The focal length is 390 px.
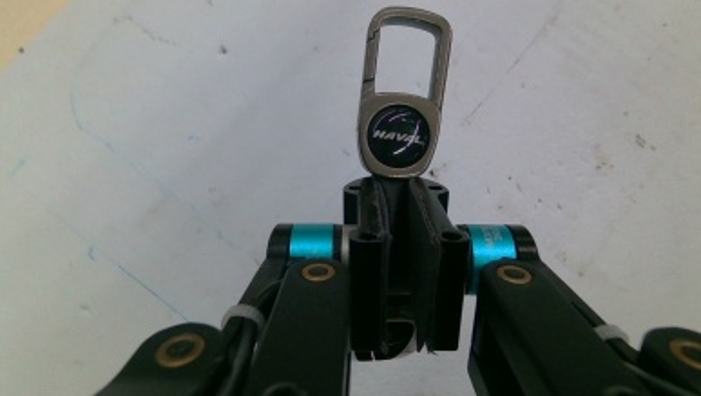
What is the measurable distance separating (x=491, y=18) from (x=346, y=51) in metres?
0.10

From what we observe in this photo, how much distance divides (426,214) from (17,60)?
0.952ft

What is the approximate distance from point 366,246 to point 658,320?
0.915 ft

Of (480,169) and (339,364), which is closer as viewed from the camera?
(339,364)

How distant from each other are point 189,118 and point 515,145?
214 millimetres

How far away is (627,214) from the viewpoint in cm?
26.2

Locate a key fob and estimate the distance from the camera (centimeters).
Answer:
(401, 127), 11.6 centimeters

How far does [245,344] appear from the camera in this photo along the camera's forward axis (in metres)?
0.06

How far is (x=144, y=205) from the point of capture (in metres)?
0.24

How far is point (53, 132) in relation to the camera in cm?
24.4

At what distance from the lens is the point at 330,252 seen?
88 millimetres

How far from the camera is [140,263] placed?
244mm

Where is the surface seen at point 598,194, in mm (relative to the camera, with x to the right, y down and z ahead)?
(167, -2, 262)

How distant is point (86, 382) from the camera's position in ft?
0.79

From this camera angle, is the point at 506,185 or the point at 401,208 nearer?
the point at 401,208

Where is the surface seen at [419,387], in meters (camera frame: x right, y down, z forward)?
(0.044, 0.122, 0.252)

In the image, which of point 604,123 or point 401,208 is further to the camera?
point 604,123

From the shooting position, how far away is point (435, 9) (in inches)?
10.29
